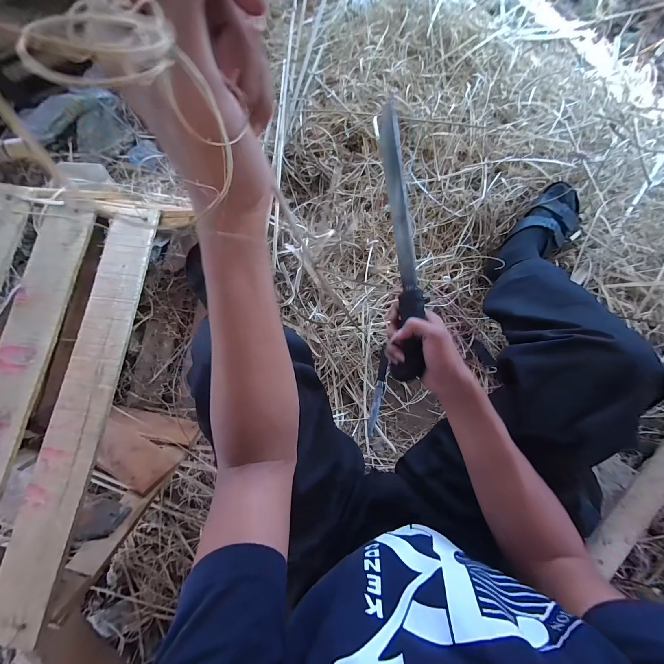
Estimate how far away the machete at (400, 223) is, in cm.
37.6
